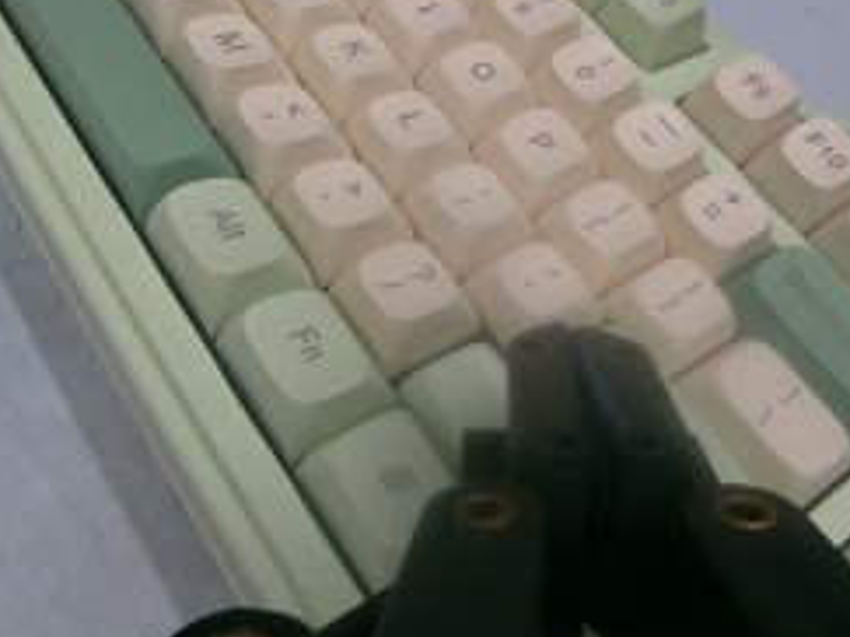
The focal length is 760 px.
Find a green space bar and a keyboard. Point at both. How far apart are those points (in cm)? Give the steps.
Green space bar: at (152, 145), depth ≈ 11.7 cm
Keyboard: at (365, 159), depth ≈ 13.0 cm
Offset in the image plane ≈ 3.1 cm
Depth offset = 13.0 - 11.7 = 1.3 cm
Total distance = √(offset in the image plane² + depth offset²) = √(3.1² + 1.3²) = 3.4 cm
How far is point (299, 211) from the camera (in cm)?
11.7
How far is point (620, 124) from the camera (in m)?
0.138
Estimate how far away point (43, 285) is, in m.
0.131
